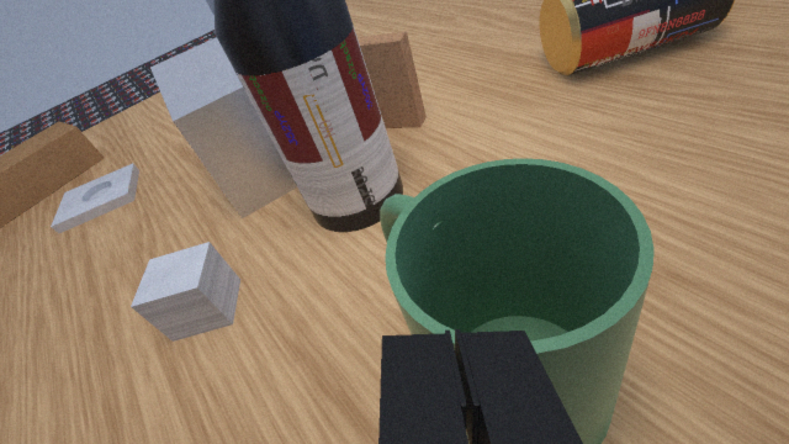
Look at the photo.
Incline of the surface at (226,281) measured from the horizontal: 90 deg
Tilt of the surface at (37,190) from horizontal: 90 deg
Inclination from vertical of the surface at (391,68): 0 deg
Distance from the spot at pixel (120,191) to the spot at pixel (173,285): 0.210 m
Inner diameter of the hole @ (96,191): 0.029 m
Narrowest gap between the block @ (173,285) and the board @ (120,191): 0.162 m
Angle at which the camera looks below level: 42 deg
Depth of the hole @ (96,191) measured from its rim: 0.006 m
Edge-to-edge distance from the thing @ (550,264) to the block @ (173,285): 0.108 m
